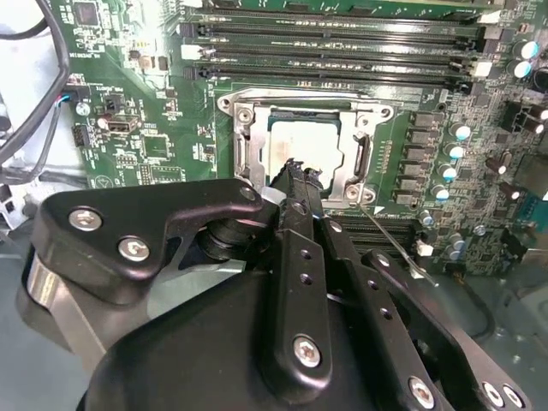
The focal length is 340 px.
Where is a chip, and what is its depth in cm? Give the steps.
Pixel: (86, 14)
Edges: (74, 13), (97, 13)
Apparent size = 97 - 74 = 23 px
Actual size ≈ 1.2 cm
Depth = focal length × actual size / apparent size = 340 × 1.2 / 23 = 17.7 cm
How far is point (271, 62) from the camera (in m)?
0.186
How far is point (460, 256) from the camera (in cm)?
24.7
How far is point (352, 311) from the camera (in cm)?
8.6
